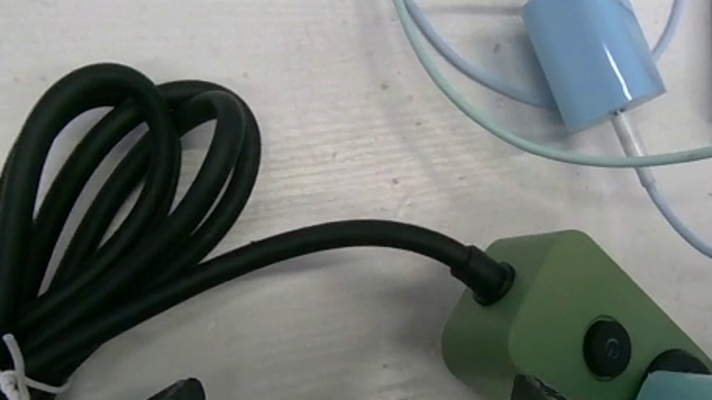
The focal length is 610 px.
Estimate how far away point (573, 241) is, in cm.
15.6
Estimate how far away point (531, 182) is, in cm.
21.3
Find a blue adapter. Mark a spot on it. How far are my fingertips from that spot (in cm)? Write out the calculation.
Where the fingertips would meet: at (358, 387), depth ~ 14.8 cm
Blue adapter: at (586, 32), depth ~ 17.7 cm
Forward = object depth - fingertip depth = 17.7 - 14.8 = 2.9 cm
Right of the fingertips ~ 6.5 cm
Down from the fingertips ~ -9.9 cm
Total distance = sqrt(forward**2 + right**2 + down**2) = sqrt(2.9**2 + 6.5**2 + (-9.9)**2) = 12.2 cm
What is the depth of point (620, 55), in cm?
17.8
